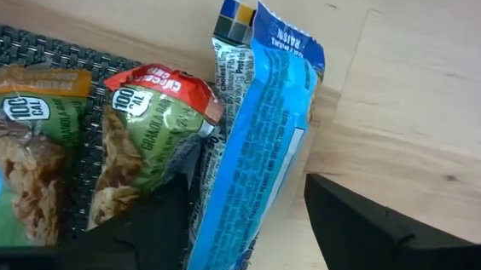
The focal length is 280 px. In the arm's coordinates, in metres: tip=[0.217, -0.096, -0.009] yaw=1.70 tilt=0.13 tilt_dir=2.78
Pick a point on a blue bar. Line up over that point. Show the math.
Blue bar: at (267, 135)
Spot straight below the gripper: (253, 187)
Gap right in the image: about -0.001 m
Gap up in the image: about 0.027 m
Image right, in the arm's axes = (cos(yaw), sin(yaw)) = (cos(1.70), sin(1.70)) = (-0.129, 0.992)
Image up, in the arm's axes = (-sin(yaw), cos(yaw)) = (-0.992, -0.129)
Move = gap right * image right + gap up * image up = -0.001 * (-0.129, 0.992) + 0.027 * (-0.992, -0.129) = (-0.027, -0.004) m
Goal = tip + move = (0.217, -0.096) + (-0.027, -0.004) = (0.190, -0.100) m
Distance to move = sqrt((-0.027)^2 + (-0.004)^2) = 0.027 m
Lined up to begin with (within 0.02 m)? 0.027 >= 0.02, so no
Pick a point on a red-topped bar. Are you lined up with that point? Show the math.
Red-topped bar: at (147, 109)
Spot straight below the gripper: (253, 187)
Gap right in the image: about -0.034 m
Gap up in the image: about 0.035 m
Image right, in the arm's axes = (cos(yaw), sin(yaw)) = (cos(1.70), sin(1.70)) = (-0.129, 0.992)
Image up, in the arm's axes = (-sin(yaw), cos(yaw)) = (-0.992, -0.129)
Move = gap right * image right + gap up * image up = -0.034 * (-0.129, 0.992) + 0.035 * (-0.992, -0.129) = (-0.030, -0.038) m
Goal = tip + move = (0.217, -0.096) + (-0.030, -0.038) = (0.187, -0.134) m
Distance to move = sqrt((-0.030)^2 + (-0.038)^2) = 0.048 m
Lined up (within 0.02 m)? 0.048 >= 0.02, so no
